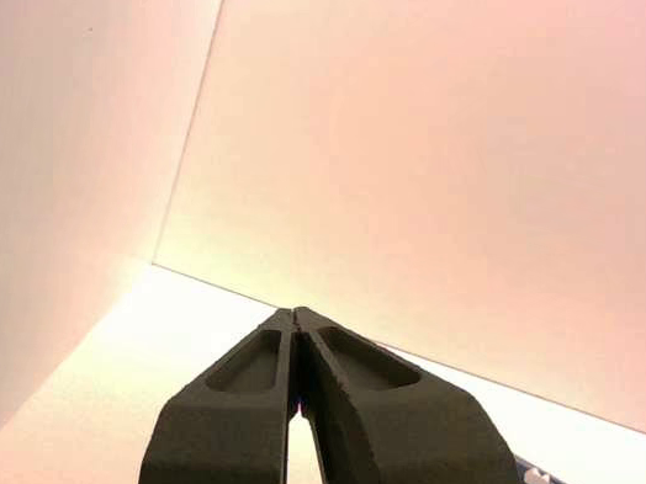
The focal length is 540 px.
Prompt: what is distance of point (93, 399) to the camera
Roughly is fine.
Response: Its depth is about 50 cm.

